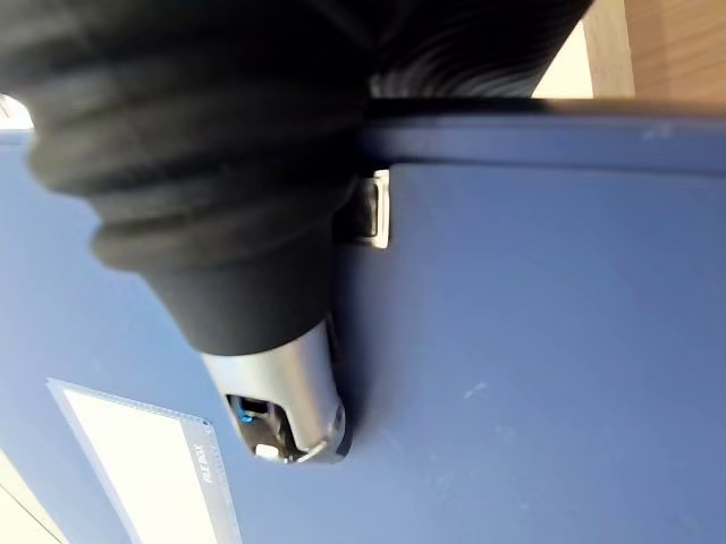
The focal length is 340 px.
**Question:** how far away is the spot at (24, 203) from the camera in this shot
a) 9 centimeters b) 14 centimeters
**Answer:** b

**Question:** How far into the scene is the spot at (18, 195), counting from the camera?
a) 9 centimeters b) 14 centimeters c) 6 centimeters
**Answer:** b

**Question:** How far away from the viewer does the spot at (486, 399) sit?
a) 9 centimeters b) 5 centimeters
**Answer:** a

**Question:** Which is further into the scene, the spot at (410, 408) or the spot at (214, 346)?
a) the spot at (410, 408) b) the spot at (214, 346)
**Answer:** a

**Question:** How far away from the viewer does the spot at (268, 121) sit?
a) 6 centimeters b) 4 centimeters
**Answer:** a

**Question:** please estimate depth for the spot at (32, 209)
a) 9 centimeters b) 14 centimeters c) 22 centimeters
**Answer:** b

**Question:** distance the spot at (214, 346) and the spot at (32, 209)
a) 23 centimeters b) 13 centimeters c) 41 centimeters
**Answer:** b

